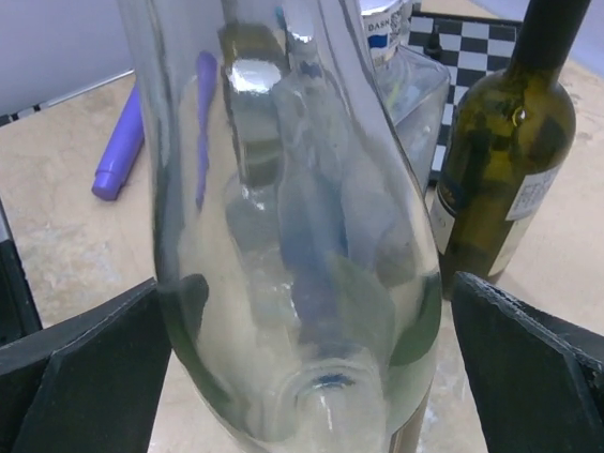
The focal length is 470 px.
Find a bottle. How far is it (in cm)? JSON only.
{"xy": [513, 119], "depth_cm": 26.9}
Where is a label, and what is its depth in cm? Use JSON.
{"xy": [441, 214], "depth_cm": 35.0}
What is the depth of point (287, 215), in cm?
10.8
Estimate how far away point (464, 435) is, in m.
0.36
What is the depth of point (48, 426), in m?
0.09
